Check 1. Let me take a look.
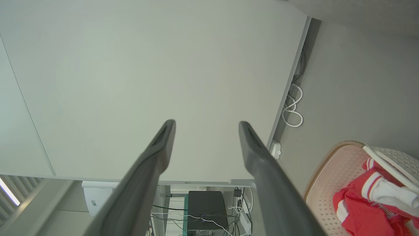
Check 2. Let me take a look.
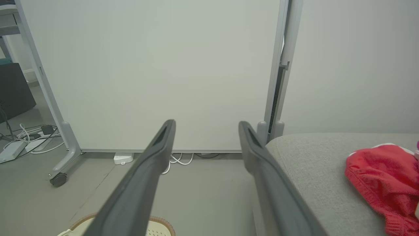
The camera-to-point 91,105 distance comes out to 72.1 centimetres.
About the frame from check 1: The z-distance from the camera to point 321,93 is 60.6 centimetres.
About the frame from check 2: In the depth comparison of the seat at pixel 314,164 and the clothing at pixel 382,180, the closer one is the clothing.
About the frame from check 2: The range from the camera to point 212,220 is 57.1 centimetres.
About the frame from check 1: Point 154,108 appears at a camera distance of 71.9 centimetres.
